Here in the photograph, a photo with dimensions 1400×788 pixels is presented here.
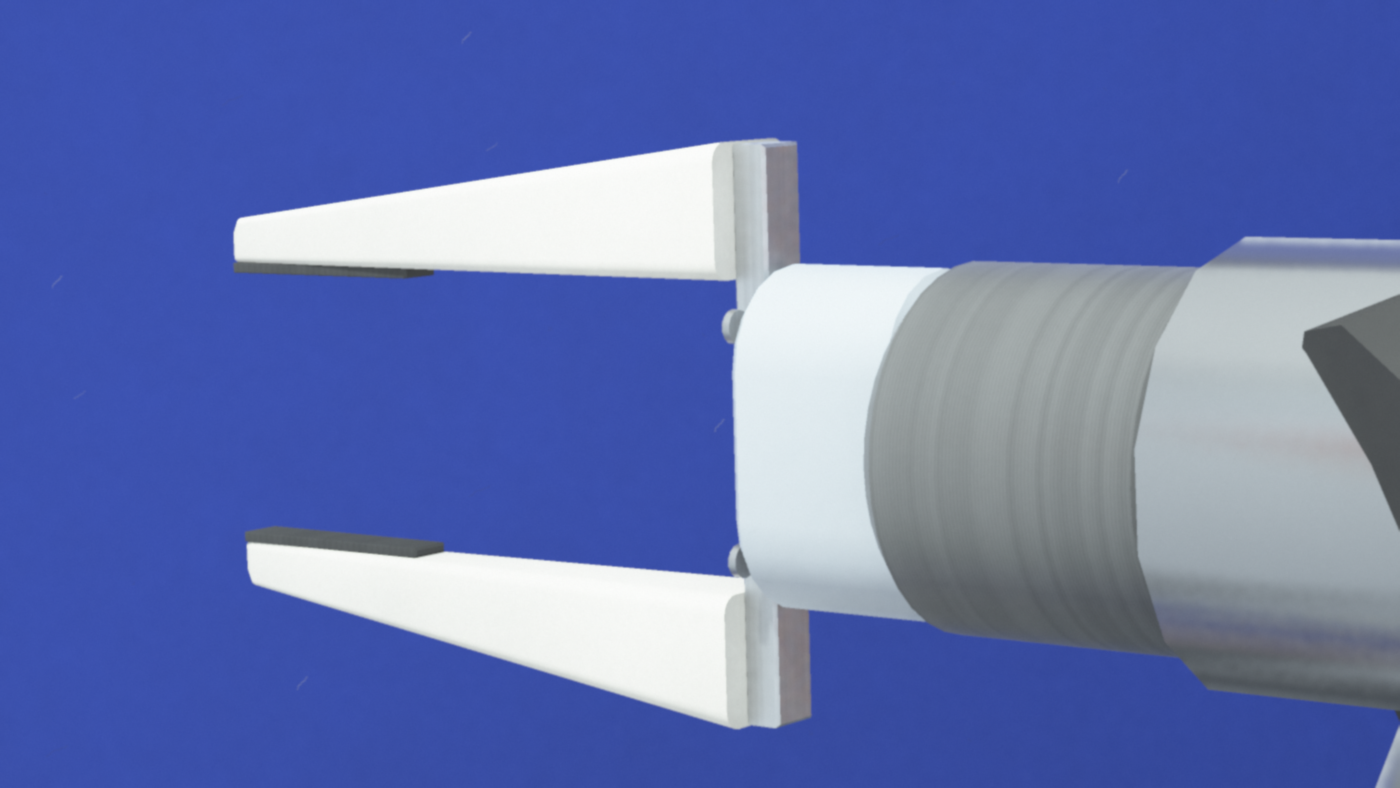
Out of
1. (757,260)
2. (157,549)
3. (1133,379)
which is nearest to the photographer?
(1133,379)

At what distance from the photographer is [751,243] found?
517mm

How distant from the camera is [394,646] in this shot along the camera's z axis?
156.0 cm

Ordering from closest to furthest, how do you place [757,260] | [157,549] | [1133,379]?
[1133,379] < [757,260] < [157,549]

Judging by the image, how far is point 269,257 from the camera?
0.577 metres

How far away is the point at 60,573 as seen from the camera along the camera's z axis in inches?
61.77

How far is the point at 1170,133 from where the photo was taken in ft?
5.292

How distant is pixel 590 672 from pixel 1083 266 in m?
0.106

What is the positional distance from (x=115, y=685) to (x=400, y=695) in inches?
4.92

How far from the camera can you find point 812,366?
499mm

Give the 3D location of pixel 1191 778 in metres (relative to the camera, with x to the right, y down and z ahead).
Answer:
(0.213, 0.167, 1.542)

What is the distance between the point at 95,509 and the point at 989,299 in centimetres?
113.9

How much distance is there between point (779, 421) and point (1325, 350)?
98 mm

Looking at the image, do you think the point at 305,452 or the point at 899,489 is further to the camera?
the point at 305,452

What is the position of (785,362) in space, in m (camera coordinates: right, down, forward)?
(0.012, -0.004, 0.502)

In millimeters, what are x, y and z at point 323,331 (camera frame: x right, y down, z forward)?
(-169, -28, 1594)

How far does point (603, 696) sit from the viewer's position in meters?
1.553

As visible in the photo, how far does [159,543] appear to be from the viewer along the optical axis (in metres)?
1.572

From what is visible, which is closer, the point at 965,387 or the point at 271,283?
the point at 965,387

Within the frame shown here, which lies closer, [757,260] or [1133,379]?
[1133,379]

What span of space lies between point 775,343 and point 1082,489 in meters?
0.061

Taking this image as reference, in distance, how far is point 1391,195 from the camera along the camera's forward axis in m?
1.605

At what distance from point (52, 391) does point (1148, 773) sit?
0.513m
